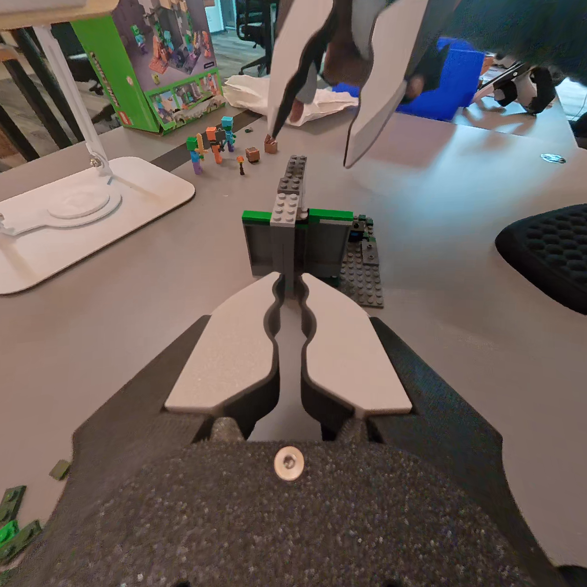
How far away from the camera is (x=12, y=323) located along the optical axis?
0.668 feet

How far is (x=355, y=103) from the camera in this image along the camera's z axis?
49.6cm

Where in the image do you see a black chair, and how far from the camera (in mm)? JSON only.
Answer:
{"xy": [546, 251], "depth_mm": 244}

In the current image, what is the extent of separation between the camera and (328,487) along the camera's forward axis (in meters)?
0.046

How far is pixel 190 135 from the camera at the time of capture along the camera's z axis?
43.2 centimetres

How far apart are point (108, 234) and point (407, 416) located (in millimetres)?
321

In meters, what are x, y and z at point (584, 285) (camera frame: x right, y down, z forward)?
(0.259, -0.007, 0.219)

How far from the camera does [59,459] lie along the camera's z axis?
149 mm

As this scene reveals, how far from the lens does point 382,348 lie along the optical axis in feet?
0.267

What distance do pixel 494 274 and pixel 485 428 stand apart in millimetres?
165

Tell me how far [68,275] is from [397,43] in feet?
1.052

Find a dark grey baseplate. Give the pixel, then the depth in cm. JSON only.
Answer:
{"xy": [362, 282], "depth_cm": 23.6}

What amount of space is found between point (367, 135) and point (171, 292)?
204 mm

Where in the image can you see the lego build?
(295, 244)

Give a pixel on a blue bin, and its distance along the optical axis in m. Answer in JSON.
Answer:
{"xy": [451, 82], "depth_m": 0.466}

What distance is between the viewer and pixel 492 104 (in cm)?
59.3

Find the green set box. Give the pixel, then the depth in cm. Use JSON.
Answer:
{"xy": [152, 63], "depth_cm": 37.7}

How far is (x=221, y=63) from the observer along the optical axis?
3454 millimetres

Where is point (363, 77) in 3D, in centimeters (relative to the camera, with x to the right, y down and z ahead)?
(6.0, -18.4, 21.1)

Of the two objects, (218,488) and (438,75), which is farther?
(438,75)

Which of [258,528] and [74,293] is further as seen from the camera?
[74,293]

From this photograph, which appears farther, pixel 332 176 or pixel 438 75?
pixel 332 176
